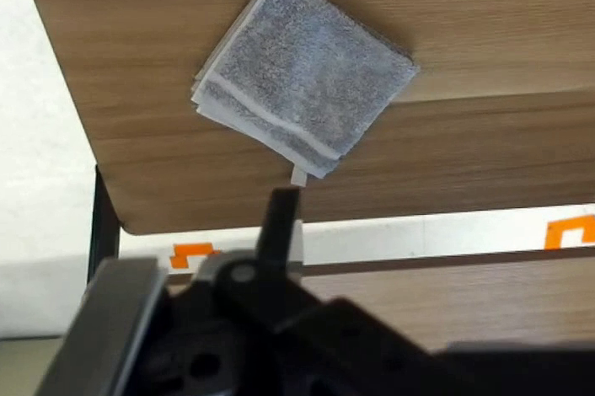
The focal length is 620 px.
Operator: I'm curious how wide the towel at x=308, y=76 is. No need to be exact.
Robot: 0.16 m
